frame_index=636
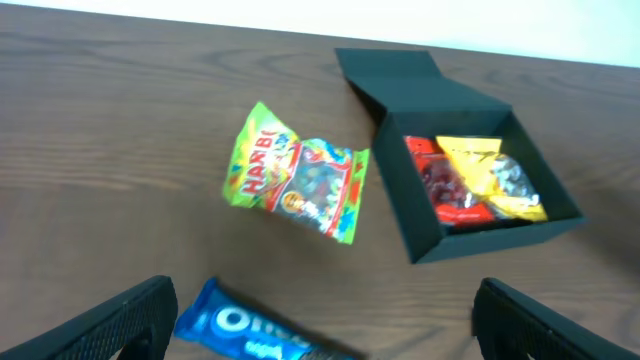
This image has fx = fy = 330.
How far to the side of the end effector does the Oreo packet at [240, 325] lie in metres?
Approximately 0.072 m left.
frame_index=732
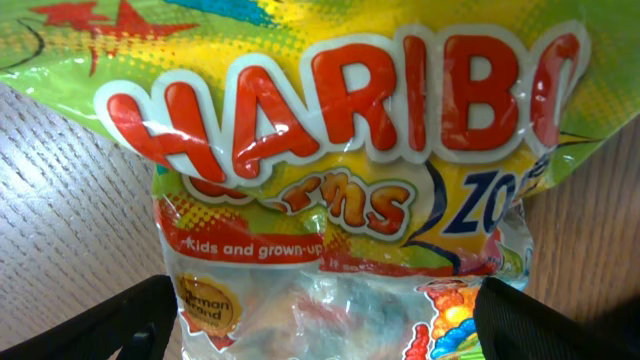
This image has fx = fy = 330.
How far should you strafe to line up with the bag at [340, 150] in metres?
Should be 0.005 m right.
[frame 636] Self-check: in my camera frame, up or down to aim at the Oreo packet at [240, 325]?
Looks like down.
